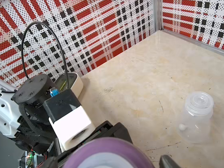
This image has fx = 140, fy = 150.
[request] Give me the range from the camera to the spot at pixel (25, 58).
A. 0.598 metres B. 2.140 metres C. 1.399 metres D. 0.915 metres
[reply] A. 0.598 metres
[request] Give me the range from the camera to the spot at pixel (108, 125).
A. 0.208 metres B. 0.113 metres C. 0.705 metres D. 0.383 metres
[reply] A. 0.208 metres
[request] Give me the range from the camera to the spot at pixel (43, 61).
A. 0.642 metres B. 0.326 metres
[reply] A. 0.642 metres
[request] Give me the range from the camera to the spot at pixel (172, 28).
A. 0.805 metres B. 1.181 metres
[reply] A. 0.805 metres
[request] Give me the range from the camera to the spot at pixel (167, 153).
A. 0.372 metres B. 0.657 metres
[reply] A. 0.372 metres
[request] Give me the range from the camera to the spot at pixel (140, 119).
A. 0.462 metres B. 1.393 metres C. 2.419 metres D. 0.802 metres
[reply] A. 0.462 metres
